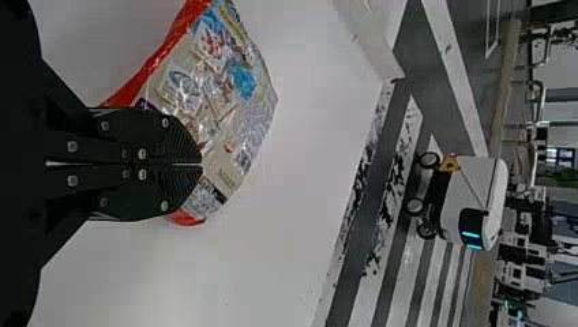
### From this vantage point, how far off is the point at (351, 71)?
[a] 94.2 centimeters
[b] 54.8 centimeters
b

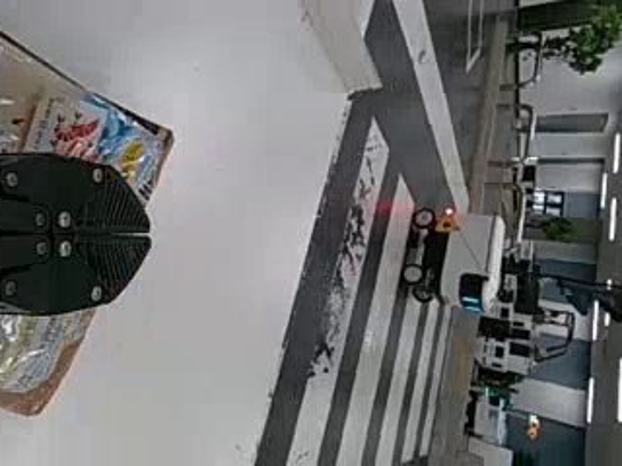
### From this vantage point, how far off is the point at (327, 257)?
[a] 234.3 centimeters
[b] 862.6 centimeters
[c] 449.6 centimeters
a

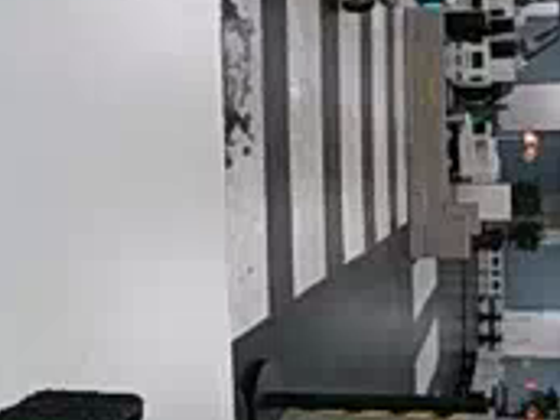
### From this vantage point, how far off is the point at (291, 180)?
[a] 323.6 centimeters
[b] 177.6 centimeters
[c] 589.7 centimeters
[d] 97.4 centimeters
a

